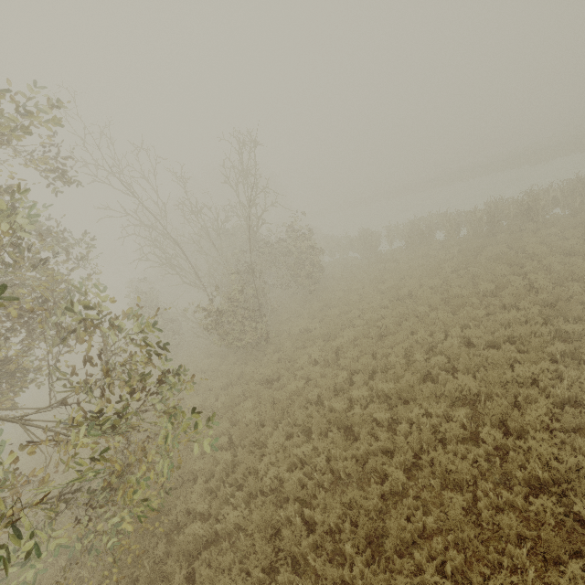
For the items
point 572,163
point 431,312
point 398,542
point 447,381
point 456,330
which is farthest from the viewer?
point 572,163

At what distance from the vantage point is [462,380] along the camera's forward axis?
26.3 feet

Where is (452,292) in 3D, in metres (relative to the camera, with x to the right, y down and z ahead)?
(6.86, 0.02, 12.50)

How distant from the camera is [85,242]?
9234mm

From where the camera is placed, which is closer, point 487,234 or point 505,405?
point 505,405

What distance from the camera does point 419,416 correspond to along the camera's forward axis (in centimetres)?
757

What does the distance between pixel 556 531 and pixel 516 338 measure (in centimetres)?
534

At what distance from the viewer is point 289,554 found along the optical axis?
5977 mm

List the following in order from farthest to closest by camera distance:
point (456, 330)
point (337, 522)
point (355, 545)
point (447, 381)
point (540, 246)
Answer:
point (540, 246), point (456, 330), point (447, 381), point (337, 522), point (355, 545)

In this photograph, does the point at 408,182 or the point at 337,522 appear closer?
the point at 337,522

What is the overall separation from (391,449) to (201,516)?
514 cm

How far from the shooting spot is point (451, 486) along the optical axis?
6.05 metres

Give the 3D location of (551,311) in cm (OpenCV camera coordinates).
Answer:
(818, 59, 923)

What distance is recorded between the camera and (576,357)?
25.3 feet

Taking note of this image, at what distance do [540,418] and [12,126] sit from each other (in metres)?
12.5

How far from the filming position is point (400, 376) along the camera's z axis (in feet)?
29.7

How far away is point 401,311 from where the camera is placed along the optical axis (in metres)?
12.4

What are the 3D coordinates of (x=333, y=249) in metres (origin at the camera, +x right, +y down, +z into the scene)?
(3.66, -3.91, 26.33)

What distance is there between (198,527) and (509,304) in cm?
1193

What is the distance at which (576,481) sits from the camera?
16.0 ft

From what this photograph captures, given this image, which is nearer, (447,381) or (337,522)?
(337,522)
